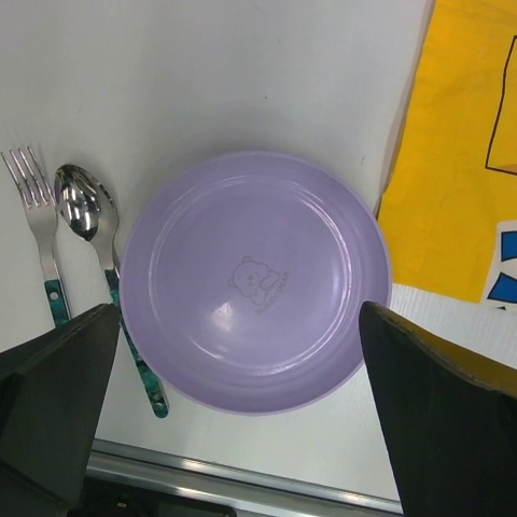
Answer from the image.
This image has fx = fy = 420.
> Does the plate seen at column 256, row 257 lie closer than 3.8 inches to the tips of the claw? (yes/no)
No
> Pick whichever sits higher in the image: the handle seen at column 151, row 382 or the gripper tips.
The gripper tips
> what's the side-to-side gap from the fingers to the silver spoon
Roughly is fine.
4 inches to the left
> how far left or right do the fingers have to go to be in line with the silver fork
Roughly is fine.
6 inches to the left
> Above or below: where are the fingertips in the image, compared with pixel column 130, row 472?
Above
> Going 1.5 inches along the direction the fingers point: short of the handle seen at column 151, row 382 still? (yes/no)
Yes
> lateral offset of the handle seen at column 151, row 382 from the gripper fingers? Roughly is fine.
3 inches to the left
